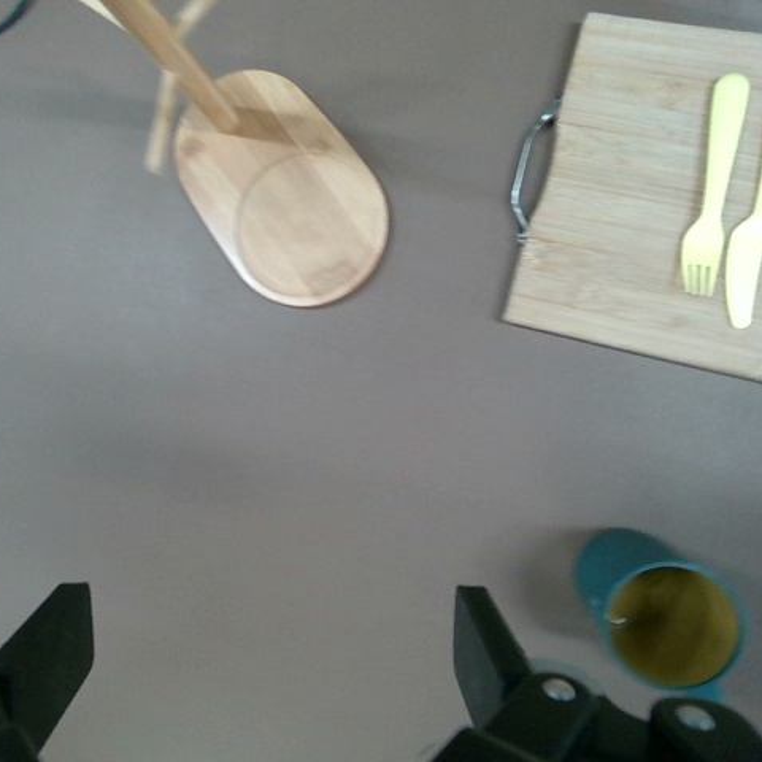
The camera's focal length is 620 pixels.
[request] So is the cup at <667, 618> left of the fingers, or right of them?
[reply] Right, I think.
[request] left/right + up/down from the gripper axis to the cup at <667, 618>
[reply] You'd move 10.6 inches to the right and 5.1 inches down.
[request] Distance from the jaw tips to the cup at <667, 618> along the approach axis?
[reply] Something like 10.6 inches.
